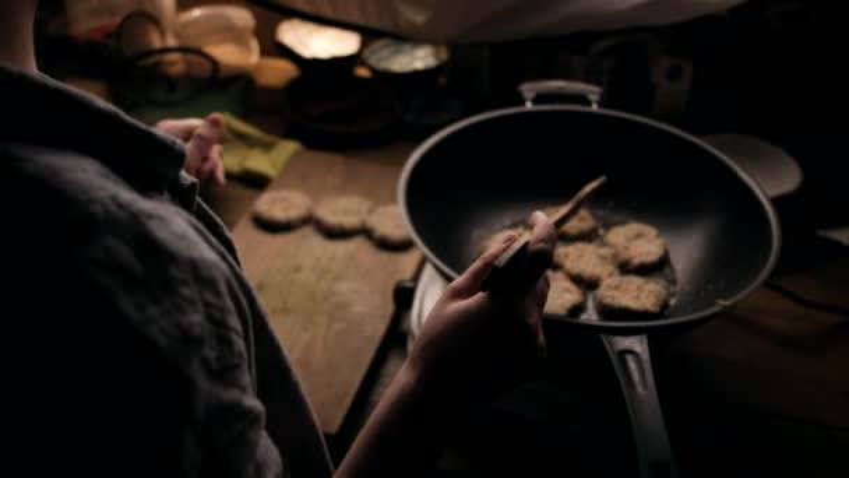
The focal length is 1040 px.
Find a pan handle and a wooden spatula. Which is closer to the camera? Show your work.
Pan handle: pixel (560, 90), depth: about 108.2 cm
Wooden spatula: pixel (525, 236), depth: about 73.9 cm
Comparison: 73.9 < 108.2
Closer to the camera: wooden spatula
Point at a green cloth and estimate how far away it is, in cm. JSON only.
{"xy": [254, 151], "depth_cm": 127.9}
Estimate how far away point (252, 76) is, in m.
1.405
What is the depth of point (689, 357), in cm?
101.2
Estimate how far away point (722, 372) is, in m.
0.999
